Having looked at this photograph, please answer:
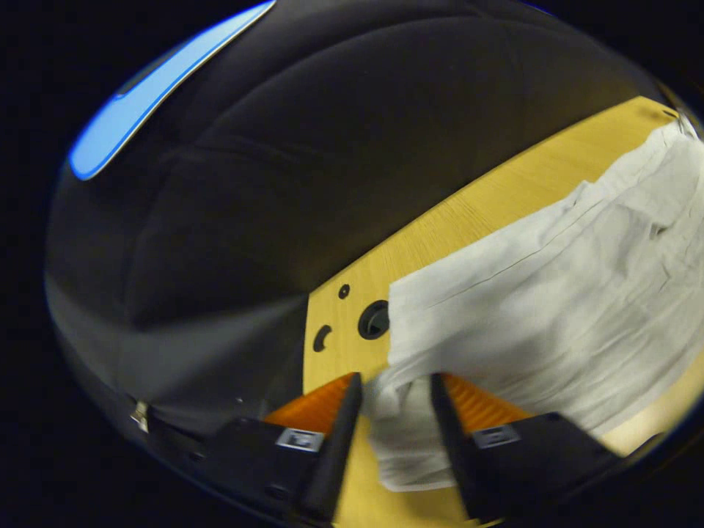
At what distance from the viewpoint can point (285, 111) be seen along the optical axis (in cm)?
13.6

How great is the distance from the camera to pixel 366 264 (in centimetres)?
32.0

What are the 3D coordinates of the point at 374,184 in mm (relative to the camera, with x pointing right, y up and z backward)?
(19, 88, -215)

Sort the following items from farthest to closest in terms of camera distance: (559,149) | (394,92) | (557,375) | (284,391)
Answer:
(284,391)
(559,149)
(394,92)
(557,375)

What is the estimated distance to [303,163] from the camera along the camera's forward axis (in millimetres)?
179

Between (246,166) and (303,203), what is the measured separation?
2.76 inches

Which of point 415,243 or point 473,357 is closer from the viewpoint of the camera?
point 473,357

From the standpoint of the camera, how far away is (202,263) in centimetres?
23.4

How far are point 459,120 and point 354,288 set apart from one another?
25.6 cm

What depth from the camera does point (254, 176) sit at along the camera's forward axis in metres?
0.177

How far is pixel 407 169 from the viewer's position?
0.207 metres

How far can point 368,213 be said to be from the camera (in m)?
0.248

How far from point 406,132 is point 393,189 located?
0.233 ft

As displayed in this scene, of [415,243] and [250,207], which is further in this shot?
[415,243]

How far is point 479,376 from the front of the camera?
0.421 ft

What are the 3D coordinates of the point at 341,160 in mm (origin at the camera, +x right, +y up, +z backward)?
(-12, 101, -185)

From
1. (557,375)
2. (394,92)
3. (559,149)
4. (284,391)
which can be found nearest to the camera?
(557,375)

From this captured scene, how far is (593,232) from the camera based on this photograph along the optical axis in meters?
0.111

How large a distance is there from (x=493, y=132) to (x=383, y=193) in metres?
0.143

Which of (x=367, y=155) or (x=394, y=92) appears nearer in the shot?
(x=394, y=92)

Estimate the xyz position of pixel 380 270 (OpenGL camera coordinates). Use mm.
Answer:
(36, -10, -291)

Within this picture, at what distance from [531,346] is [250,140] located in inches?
10.51

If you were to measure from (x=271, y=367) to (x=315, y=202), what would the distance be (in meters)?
0.336
